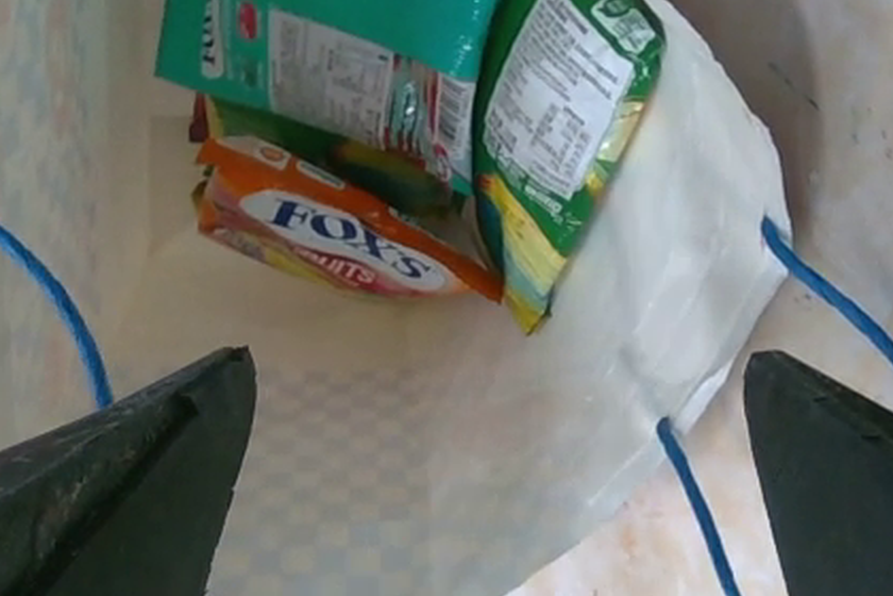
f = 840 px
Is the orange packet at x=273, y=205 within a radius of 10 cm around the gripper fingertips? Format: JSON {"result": false}
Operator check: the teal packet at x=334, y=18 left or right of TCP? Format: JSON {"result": "left"}
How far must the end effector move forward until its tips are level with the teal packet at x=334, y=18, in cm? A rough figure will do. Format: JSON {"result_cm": 22}
